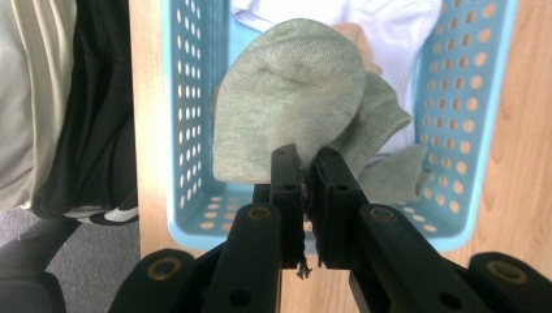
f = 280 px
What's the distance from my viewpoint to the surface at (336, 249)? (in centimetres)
8.3cm
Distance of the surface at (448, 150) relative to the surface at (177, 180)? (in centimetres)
20.1cm
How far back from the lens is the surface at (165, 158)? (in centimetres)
17.7cm
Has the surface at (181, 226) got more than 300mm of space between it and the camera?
No
